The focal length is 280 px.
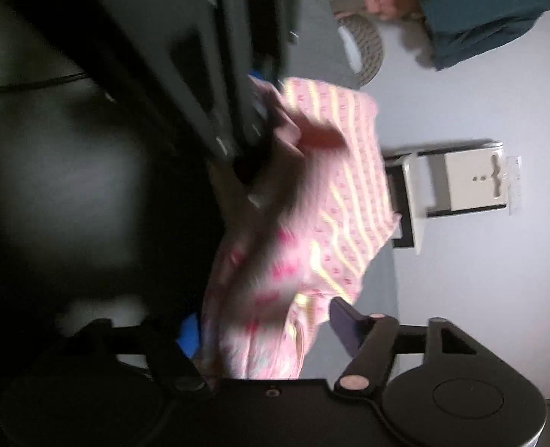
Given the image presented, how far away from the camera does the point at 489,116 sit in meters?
1.095

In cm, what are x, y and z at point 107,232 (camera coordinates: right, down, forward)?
(-10.0, 0.5, 14.6)

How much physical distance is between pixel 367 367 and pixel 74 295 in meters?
0.153

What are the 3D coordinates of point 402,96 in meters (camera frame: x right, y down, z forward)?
(0.716, -0.718, 1.340)

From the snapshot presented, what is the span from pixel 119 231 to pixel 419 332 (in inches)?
6.46

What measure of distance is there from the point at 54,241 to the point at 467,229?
184.4 centimetres

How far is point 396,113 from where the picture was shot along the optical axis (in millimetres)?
1405

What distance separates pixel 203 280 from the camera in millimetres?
203

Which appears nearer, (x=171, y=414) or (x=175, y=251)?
(x=171, y=414)

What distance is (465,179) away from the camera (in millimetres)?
1264

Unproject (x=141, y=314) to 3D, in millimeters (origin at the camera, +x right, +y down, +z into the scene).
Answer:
(-87, 58, 160)

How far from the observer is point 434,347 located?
67mm

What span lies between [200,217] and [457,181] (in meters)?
1.532

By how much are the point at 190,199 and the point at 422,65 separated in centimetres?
156.1

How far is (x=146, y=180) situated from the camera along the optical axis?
0.168m

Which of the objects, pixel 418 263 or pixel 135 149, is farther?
pixel 418 263

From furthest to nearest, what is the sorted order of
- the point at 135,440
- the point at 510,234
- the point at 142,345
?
the point at 510,234
the point at 142,345
the point at 135,440

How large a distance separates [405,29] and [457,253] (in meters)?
1.380

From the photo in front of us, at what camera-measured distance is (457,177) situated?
128.2cm

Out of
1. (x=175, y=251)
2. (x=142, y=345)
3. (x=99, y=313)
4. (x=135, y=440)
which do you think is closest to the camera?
(x=135, y=440)

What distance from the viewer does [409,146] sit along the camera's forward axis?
1.445 m

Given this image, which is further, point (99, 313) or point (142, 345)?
point (99, 313)

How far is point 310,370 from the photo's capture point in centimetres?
32.3
